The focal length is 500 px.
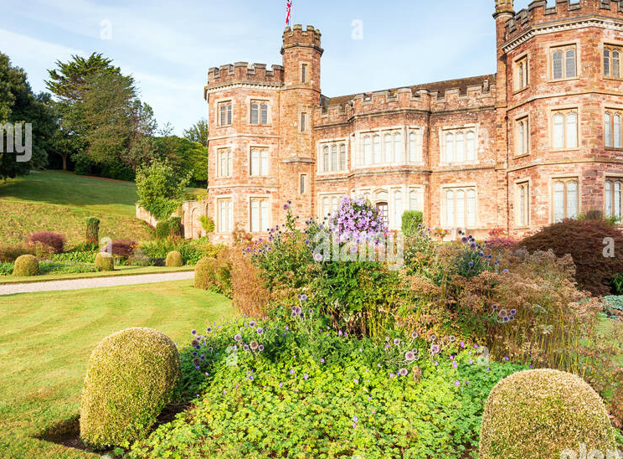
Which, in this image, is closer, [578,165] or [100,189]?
[578,165]

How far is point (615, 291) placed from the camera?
1329cm

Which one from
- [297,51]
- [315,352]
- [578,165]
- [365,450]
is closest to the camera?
[365,450]

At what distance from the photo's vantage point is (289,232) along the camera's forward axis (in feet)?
25.6

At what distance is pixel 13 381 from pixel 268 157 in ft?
86.2

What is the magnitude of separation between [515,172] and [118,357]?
2344cm

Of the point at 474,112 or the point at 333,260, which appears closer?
the point at 333,260

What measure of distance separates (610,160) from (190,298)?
743 inches

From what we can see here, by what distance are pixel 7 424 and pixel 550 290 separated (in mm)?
6503

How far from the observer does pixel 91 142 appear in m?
57.7

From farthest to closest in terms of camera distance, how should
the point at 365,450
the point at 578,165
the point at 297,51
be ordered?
the point at 297,51 > the point at 578,165 > the point at 365,450

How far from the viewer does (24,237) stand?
3144cm

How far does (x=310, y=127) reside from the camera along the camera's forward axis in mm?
32245

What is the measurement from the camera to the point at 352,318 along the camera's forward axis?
22.7ft

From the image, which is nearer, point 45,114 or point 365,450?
point 365,450

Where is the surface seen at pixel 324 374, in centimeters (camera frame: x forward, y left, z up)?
(558, -16, -166)

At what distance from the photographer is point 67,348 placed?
871 centimetres

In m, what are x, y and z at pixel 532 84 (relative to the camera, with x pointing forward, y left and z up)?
(23.49, -10.36, 6.73)

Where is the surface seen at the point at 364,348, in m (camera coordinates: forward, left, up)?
(5.97, -0.66, -1.46)

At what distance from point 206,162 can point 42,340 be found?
5242 centimetres

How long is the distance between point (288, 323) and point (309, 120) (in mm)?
26807

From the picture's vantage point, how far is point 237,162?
32.3 m

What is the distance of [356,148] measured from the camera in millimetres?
29908
